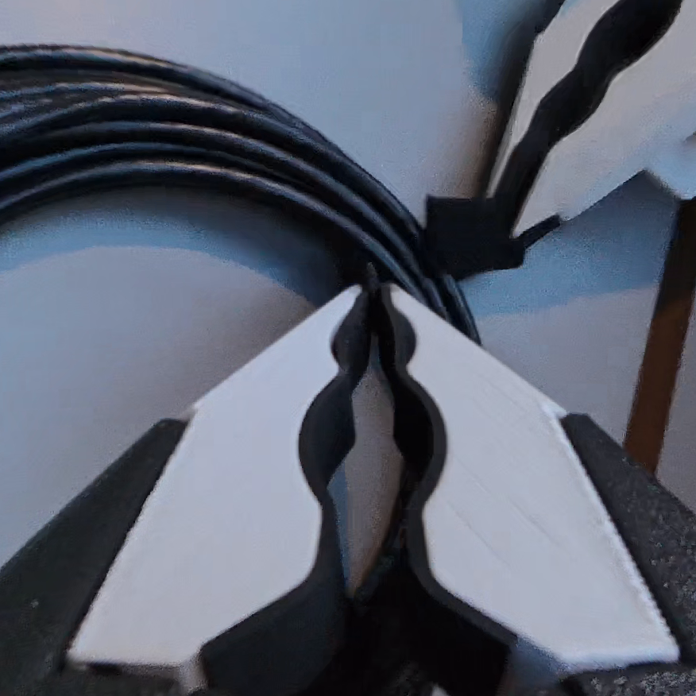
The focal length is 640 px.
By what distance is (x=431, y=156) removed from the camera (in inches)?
8.33

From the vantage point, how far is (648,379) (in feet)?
0.808

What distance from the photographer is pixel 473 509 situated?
0.079m

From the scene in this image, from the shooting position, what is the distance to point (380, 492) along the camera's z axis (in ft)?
0.660

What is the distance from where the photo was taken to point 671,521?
0.076 metres

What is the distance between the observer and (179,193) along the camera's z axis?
182 millimetres

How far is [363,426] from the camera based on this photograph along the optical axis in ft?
0.654

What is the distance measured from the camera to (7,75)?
6.23 inches

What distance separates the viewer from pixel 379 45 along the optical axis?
0.206 metres
